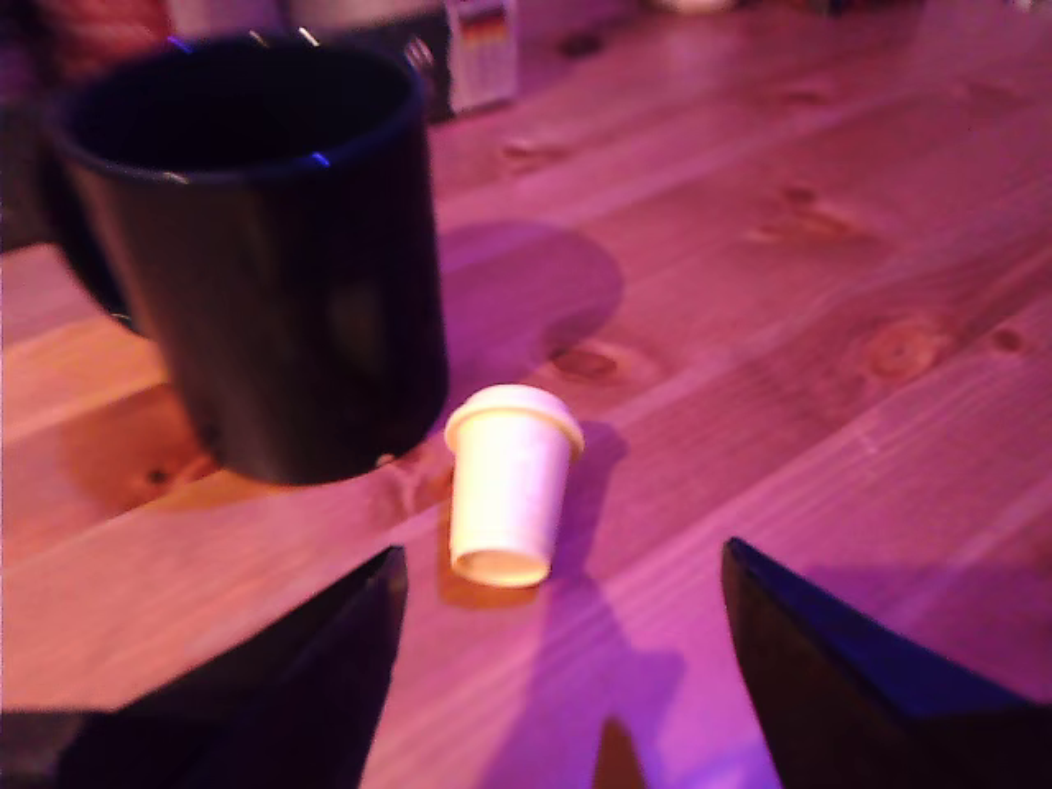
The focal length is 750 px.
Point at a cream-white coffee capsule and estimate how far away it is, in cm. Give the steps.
Location: (507, 484)
Opposite edges: (507, 605), (516, 385)
Apparent span = sqrt((516 - 507)^2 + (605 - 385)^2) = 220 px
Physical span: about 5.5 cm
Distance = focal length * physical span / apparent span = 750 * 5.5 / 220 = 18.8 cm
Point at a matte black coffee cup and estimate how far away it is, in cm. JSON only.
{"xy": [262, 245], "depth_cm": 15.7}
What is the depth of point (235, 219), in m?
0.15
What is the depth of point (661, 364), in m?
0.25
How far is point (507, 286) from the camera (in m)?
0.28
